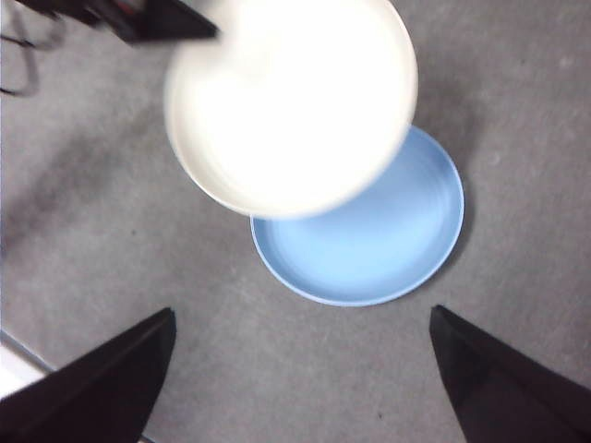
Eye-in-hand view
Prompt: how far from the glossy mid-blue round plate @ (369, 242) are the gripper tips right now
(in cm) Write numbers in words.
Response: Twenty-eight centimetres

